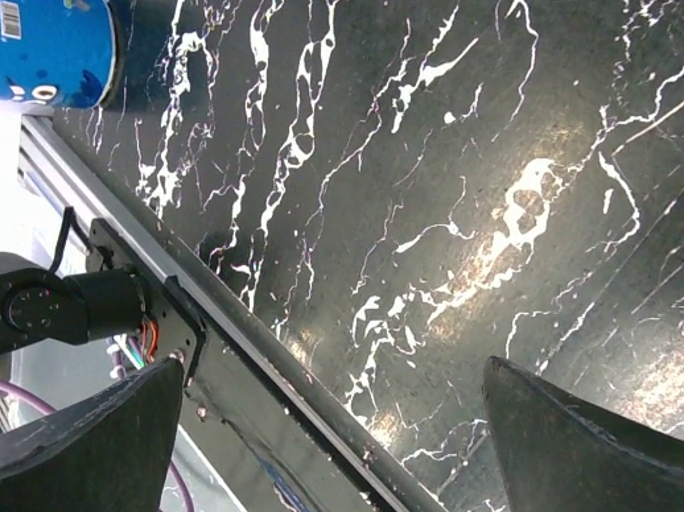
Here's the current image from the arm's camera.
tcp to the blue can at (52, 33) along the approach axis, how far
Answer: 35.8 cm
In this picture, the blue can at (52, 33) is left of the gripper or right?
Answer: Left
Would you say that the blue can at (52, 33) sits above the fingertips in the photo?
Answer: Yes
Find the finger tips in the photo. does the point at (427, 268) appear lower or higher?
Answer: Higher
